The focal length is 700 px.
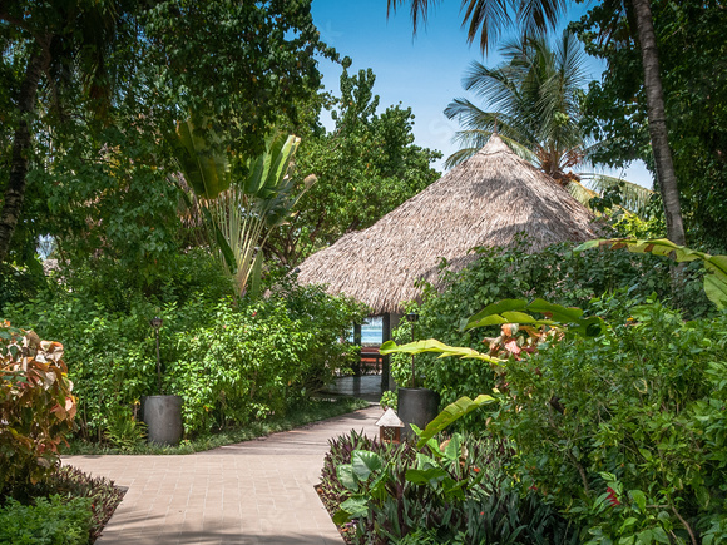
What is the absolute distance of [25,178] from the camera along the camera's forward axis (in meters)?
8.62

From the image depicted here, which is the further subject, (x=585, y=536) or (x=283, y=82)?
(x=283, y=82)

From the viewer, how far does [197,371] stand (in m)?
9.85

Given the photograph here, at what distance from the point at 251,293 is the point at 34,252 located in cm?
491

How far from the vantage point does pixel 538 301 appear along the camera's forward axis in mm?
4473

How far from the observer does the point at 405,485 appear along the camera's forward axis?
503cm

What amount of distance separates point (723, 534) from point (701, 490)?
12.3 inches

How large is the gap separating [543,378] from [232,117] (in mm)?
6382

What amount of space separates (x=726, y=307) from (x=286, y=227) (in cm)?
2170

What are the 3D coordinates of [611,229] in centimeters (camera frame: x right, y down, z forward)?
(429, -72, 1230)

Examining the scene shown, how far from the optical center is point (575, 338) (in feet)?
11.3

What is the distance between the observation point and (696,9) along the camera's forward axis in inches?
383

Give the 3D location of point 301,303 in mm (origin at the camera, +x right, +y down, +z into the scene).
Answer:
(-1242, 634, 13843)

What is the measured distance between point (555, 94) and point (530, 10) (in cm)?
1476

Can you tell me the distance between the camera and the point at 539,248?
496 inches

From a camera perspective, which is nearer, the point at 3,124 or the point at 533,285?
the point at 533,285

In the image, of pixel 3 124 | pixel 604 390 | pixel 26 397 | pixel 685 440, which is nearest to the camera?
pixel 685 440

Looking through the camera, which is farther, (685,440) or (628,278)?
(628,278)

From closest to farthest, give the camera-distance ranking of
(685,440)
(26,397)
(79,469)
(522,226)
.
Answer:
(685,440)
(26,397)
(79,469)
(522,226)

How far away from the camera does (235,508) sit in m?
6.28

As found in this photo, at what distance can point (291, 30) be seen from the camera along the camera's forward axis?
814 centimetres

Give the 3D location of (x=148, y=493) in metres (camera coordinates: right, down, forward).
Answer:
(-2.14, 2.20, 6.77)

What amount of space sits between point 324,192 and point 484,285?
16.3 meters
